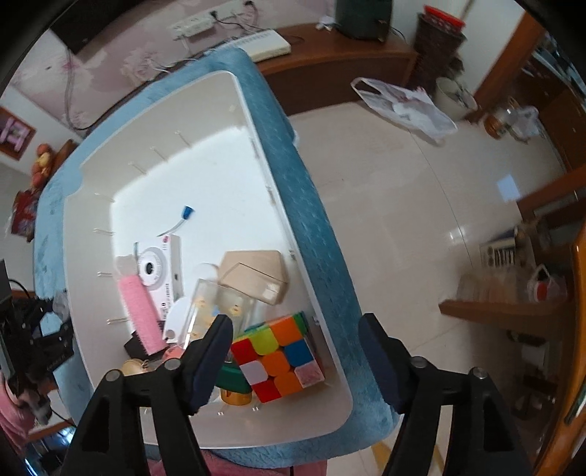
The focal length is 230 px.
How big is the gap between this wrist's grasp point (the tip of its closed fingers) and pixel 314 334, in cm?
6.7

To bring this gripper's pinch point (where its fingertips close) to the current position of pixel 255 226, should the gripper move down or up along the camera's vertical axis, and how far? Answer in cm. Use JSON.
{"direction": "up", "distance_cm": 6.8}

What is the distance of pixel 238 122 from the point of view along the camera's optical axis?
0.224 m

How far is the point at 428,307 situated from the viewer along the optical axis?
0.833 meters

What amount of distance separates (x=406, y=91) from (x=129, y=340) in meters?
1.283

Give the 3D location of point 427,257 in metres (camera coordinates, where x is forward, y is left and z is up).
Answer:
(0.859, -0.565, 0.003)

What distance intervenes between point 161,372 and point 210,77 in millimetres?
235

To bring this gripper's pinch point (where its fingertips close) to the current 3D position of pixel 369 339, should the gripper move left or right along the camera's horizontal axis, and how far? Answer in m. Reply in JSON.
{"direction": "right", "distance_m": 0.032}

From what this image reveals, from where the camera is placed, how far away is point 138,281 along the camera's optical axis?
0.629ft

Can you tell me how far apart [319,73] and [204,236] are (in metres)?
0.918

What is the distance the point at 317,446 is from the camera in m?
0.185

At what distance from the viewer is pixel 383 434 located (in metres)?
0.180

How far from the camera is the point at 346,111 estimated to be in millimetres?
960

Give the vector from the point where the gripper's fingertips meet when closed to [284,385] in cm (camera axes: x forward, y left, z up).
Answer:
(1.7, 1.0, -5.6)

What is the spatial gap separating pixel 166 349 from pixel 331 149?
1.006m

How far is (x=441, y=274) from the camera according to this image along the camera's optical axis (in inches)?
33.30

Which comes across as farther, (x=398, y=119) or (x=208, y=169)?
(x=398, y=119)

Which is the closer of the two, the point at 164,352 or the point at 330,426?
the point at 330,426

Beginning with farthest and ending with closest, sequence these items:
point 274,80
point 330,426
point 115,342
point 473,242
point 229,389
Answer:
point 473,242
point 274,80
point 115,342
point 229,389
point 330,426

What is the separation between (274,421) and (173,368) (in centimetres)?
11.4

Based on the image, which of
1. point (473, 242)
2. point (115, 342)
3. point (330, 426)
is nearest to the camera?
point (330, 426)

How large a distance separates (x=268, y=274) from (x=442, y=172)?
112.8 cm

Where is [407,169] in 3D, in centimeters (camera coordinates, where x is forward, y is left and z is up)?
(91.1, -52.0, 41.7)

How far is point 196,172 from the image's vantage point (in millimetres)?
232

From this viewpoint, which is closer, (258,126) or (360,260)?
(258,126)

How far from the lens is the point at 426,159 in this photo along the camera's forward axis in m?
0.911

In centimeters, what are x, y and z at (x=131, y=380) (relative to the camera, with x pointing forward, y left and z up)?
(6.1, 6.5, -4.8)
